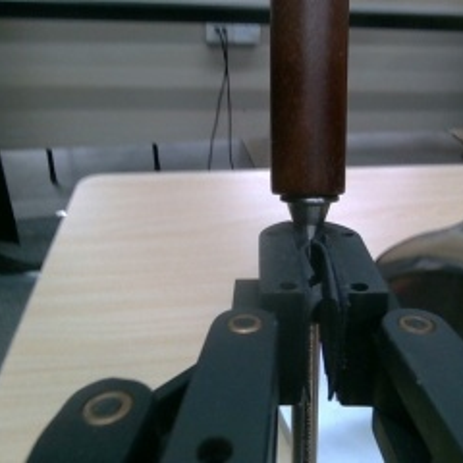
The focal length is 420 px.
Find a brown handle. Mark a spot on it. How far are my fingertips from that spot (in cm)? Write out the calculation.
Where the fingertips would meet: pixel (305, 255), depth ≈ 11.2 cm
Brown handle: pixel (309, 22), depth ≈ 9.4 cm
Forward = object depth − fingertip depth = 9.4 − 11.2 = -1.8 cm
Right of the fingertips ≈ -0.1 cm
Down from the fingertips ≈ -5.4 cm
Straight-line distance = √(forward² + right² + down²) = √((-1.8)² + (-0.1)² + (-5.4)²) = 5.7 cm
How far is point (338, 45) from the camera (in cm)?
9.7
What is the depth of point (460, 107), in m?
1.64
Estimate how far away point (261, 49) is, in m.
1.33
